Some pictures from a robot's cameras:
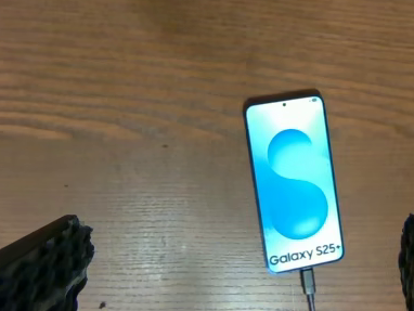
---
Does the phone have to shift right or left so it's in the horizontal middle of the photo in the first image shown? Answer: Left.
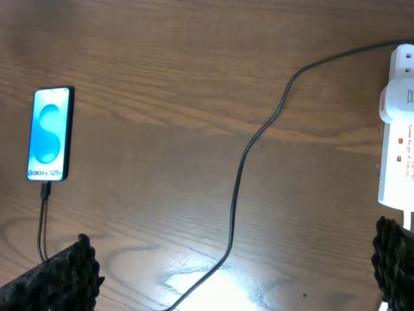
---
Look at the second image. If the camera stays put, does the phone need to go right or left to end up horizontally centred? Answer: Right.
